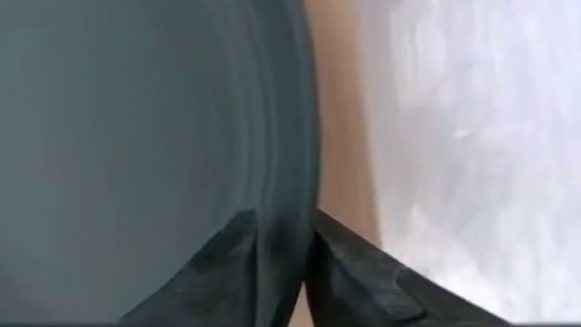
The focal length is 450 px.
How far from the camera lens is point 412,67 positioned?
249 mm

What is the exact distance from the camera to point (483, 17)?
0.24 m

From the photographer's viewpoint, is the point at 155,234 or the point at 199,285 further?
the point at 155,234

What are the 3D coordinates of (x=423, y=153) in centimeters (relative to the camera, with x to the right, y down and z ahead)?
(7.1, -0.6, 25.2)

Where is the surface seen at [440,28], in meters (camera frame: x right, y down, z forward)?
(0.078, -0.071, 0.243)

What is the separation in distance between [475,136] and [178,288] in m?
0.21

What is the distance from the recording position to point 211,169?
0.412 ft

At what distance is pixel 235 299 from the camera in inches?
2.49

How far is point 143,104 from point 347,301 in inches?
3.33

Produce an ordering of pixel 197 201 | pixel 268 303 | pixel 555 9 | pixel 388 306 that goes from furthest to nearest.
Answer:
1. pixel 555 9
2. pixel 197 201
3. pixel 268 303
4. pixel 388 306

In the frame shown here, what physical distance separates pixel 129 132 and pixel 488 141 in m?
0.19

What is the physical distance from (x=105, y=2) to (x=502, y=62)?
19.4cm

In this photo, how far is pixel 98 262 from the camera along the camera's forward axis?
134mm

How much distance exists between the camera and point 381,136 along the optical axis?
0.26 meters

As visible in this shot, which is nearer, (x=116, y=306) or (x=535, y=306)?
(x=116, y=306)

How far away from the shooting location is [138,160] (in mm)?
131

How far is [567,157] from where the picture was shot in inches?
9.20

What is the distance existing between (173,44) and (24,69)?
55mm

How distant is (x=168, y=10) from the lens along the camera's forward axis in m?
0.12

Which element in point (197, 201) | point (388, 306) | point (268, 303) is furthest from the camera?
point (197, 201)

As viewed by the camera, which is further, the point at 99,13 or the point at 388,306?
the point at 99,13

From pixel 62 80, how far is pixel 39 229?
0.160 feet

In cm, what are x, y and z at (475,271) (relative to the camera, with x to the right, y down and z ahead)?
(9.7, 5.7, 25.2)
